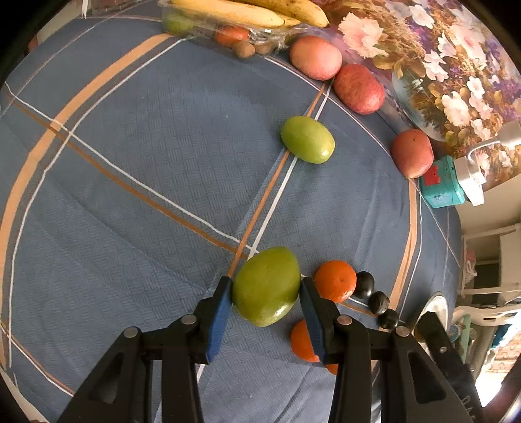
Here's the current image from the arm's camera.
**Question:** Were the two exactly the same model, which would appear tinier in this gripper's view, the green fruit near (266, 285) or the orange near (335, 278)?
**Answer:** The orange.

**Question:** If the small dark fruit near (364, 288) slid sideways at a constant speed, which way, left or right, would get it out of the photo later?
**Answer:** Left.

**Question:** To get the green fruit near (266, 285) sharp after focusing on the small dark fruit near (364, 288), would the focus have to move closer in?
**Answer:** Yes.

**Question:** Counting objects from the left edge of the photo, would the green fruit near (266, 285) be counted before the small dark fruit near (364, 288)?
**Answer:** Yes.

